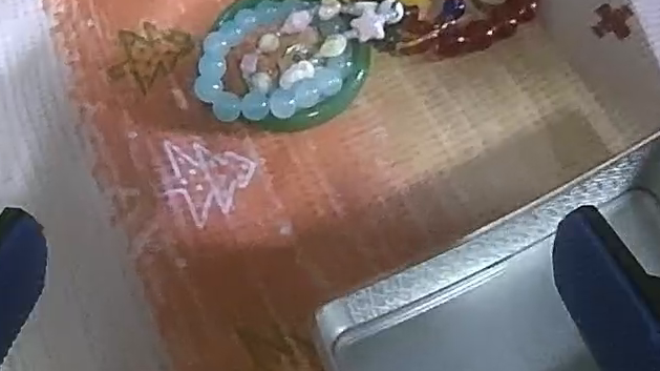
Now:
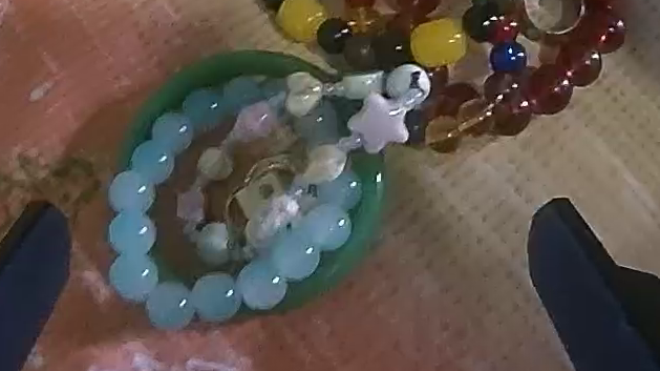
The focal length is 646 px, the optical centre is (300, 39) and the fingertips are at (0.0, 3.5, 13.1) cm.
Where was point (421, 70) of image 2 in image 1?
[398, 2]
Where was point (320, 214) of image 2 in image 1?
[325, 74]
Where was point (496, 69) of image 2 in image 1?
[445, 12]
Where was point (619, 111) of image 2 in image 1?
[524, 56]
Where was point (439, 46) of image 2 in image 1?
out of view
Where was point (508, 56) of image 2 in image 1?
[454, 5]
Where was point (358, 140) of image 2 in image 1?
[355, 33]
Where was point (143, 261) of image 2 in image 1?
[215, 80]
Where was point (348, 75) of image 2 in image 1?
[357, 1]
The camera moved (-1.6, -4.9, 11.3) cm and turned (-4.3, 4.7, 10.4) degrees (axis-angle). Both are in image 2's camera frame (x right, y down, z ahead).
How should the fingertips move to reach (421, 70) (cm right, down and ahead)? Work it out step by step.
Match in image 1: (398, 2)
Lens distortion: small
Corrected for the turn = (398, 2) rotated by (4.3, -4.7, -10.4) degrees = (333, -59)
Parallax in y = -59 - 70 = -129 px
Pixels from centre = -59 - 39 = -98 px
Depth = (focal length * move down - pixels from centre * move ahead) / parallax = (646 * (-4.9) - (-98) * 11.3) / (-129) = (-3165.4 - (-1107.4)) / (-129) = -2058 / (-129) = 16.0 cm
Right of the camera = (x - centre x) * depth / focal length = (421 - 300) * 16.0 / 646 = 3.0 cm
Down from the camera = (y - centre y) * depth / focal length = (70 - 39) * 16.0 / 646 = 0.8 cm
From the fingertips = (right, down, depth) - fingertips = (3.0, 0.8, 16.0) - (0.0, 3.5, 13.1) = (3.0, -2.7, 2.9) cm
Would the fingertips close on that exact spot? no
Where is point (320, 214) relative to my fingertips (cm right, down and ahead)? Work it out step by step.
Match in image 1: (325, 74)
Lens distortion: small
Corrected for the turn = (325, 74) rotated by (4.3, -4.7, -10.4) degrees = (274, 25)
Parallax in y = 25 - 214 = -189 px
Pixels from centre = 25 - 39 = -14 px
Depth = (focal length * move down - pixels from centre * move ahead) / parallax = (646 * (-4.9) - (-14) * 11.3) / (-189) = (-3165.4 - (-158.2)) / (-189) = -3007.2 / (-189) = 15.9 cm
Right of the camera = (x - centre x) * depth / focal length = (320 - 300) * 15.9 / 646 = 0.5 cm
Down from the camera = (y - centre y) * depth / focal length = (214 - 39) * 15.9 / 646 = 4.3 cm
From the fingertips = (right, down, depth) - fingertips = (0.5, 4.3, 15.9) - (0.0, 3.5, 13.1) = (0.5, 0.8, 2.8) cm
Would the fingertips close on that exact spot? no
